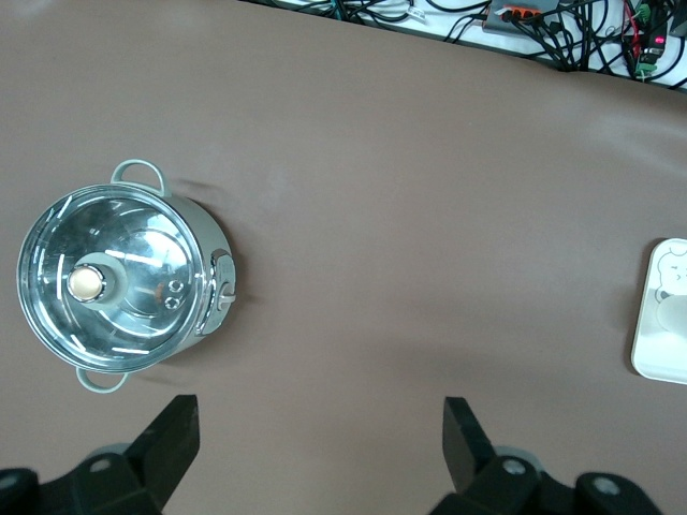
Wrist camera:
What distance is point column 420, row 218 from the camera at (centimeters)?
64.7 centimeters
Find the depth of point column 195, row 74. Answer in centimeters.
64.5 centimeters
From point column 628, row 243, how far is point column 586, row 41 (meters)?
0.316 meters
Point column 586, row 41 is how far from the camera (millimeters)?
628 millimeters
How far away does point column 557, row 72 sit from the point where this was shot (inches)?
25.0 inches
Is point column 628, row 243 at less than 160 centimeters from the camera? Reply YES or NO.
YES
